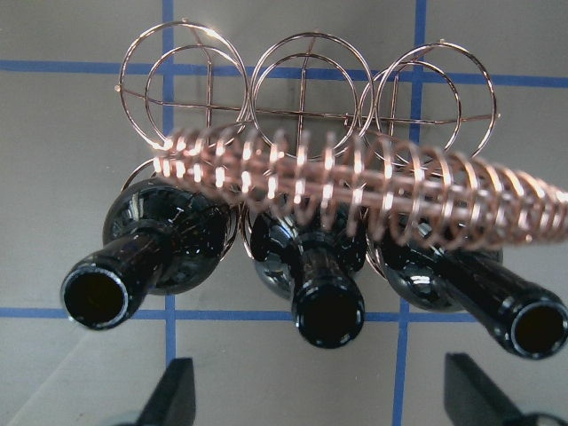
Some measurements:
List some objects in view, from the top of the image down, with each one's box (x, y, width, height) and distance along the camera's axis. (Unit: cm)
- copper wire coil: [154, 124, 414, 125], 13.9 cm
- dark glass bottle: [61, 178, 171, 151], 16.2 cm
- dark glass bottle: [375, 233, 193, 126], 15.7 cm

